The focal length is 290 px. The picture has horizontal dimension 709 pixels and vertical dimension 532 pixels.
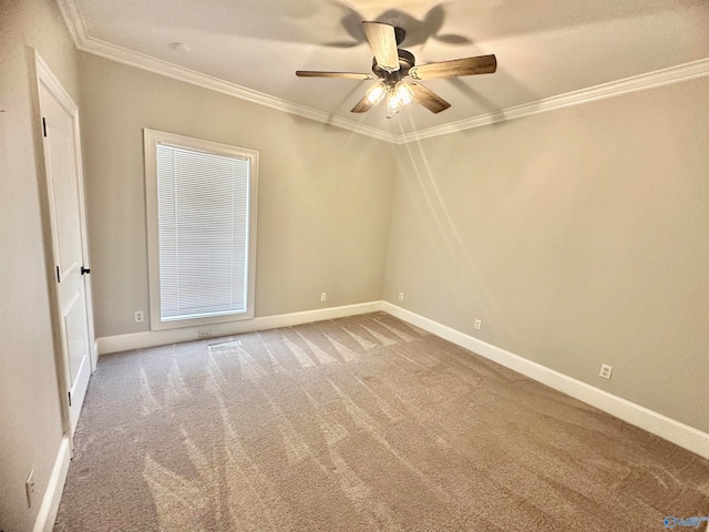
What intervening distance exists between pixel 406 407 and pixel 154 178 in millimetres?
3053

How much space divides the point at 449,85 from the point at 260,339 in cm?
322

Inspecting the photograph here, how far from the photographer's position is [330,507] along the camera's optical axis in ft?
5.01

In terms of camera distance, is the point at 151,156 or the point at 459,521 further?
the point at 151,156

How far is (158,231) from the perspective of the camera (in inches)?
112

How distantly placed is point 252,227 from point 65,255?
5.44ft

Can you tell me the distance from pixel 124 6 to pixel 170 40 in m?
0.36

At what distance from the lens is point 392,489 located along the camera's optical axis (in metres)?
1.66

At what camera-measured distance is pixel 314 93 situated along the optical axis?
3014 millimetres

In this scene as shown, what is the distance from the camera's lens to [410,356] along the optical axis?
3.27 m

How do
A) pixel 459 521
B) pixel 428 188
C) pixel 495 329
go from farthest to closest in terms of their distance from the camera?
1. pixel 428 188
2. pixel 495 329
3. pixel 459 521

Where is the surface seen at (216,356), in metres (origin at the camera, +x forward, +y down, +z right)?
(2.95, 0.91, -1.39)

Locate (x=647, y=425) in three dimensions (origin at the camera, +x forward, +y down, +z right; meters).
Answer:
(2.33, 1.26, 2.33)

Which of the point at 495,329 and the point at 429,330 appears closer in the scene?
the point at 495,329

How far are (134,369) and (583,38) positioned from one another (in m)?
4.20

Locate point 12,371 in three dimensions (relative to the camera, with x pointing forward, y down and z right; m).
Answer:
(1.10, 0.40, -1.29)

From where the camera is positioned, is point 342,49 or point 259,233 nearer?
point 342,49

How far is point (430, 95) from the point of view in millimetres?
2100

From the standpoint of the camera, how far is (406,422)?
2213 mm

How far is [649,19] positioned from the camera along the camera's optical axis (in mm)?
1655

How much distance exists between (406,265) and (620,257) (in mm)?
2407

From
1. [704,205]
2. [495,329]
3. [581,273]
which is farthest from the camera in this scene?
[495,329]

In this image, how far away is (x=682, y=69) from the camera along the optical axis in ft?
6.77
